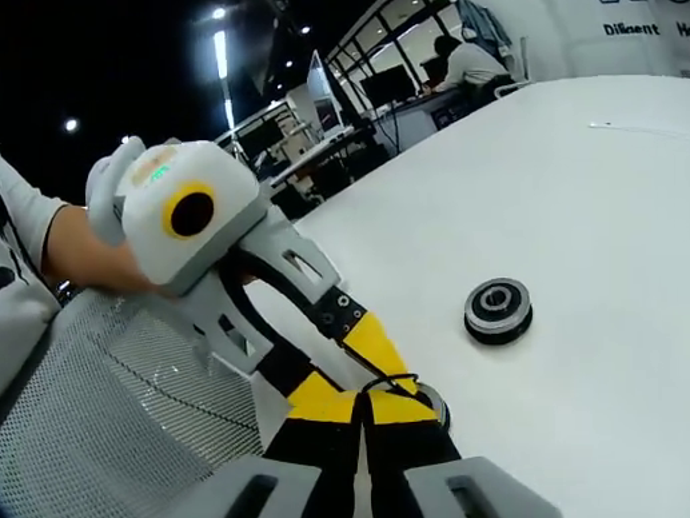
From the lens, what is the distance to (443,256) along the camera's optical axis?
9.57 inches

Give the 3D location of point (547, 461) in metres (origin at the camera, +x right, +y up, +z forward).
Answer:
(0.088, -0.089, 0.075)

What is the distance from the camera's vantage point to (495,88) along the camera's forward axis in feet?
4.915

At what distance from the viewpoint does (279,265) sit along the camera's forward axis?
0.485ft

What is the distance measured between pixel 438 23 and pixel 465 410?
12.833 ft

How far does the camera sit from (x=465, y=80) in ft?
5.332

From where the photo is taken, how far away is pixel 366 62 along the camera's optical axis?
3851 mm

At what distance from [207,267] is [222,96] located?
474.5cm

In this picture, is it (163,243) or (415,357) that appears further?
(415,357)

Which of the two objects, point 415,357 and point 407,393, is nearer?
point 407,393

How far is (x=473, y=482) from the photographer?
0.043 meters

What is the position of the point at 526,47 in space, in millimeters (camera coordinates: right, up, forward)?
(1250, 1484, 1245)

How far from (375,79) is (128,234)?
266.2 cm

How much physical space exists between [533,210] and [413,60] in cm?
411.1

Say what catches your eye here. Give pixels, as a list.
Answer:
- thin black rubber ring (394, 383)

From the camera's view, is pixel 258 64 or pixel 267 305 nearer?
pixel 267 305

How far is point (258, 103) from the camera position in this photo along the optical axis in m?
4.545

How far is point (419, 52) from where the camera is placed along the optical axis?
3.001 metres
